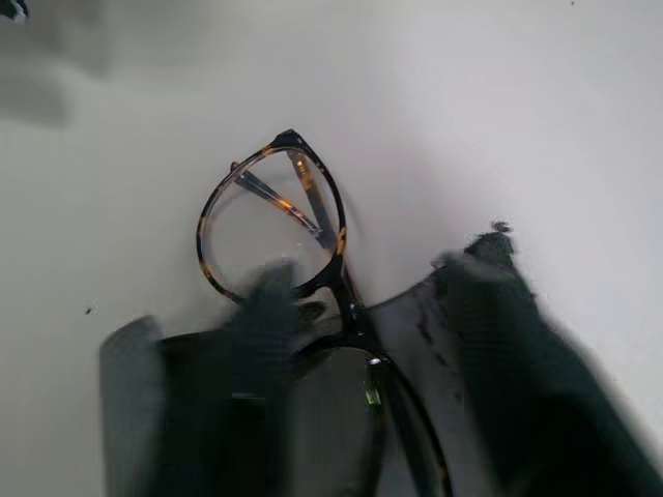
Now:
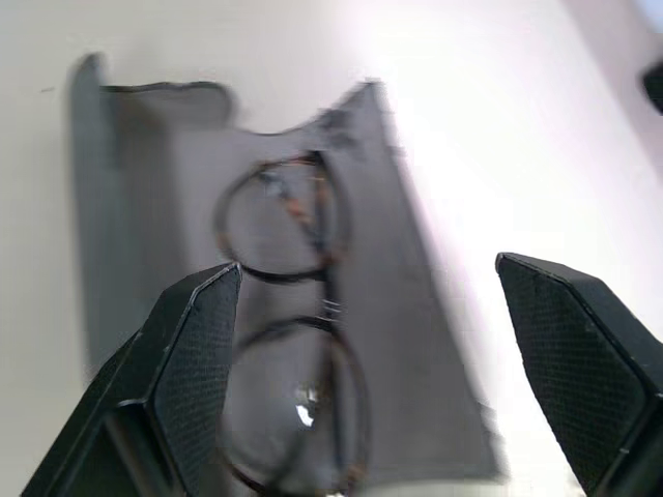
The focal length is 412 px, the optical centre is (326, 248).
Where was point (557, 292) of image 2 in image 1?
on the gripper
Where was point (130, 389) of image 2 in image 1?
on the gripper
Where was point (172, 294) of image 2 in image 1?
on the gripper
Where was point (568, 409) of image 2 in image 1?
on the gripper
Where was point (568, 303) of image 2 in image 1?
on the gripper
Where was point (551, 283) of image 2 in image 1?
on the gripper
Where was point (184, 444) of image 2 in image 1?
on the gripper
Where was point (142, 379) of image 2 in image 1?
on the gripper
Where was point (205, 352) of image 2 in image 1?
on the gripper
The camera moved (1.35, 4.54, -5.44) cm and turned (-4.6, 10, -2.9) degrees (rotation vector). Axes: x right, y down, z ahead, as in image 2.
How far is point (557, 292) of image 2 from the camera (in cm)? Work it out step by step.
In image 1: it moves with the camera, so can't triangulate
Depth by eye ≈ 7.6 cm
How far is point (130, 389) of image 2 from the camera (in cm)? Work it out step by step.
In image 1: it moves with the camera, so can't triangulate
Depth by eye ≈ 5.8 cm
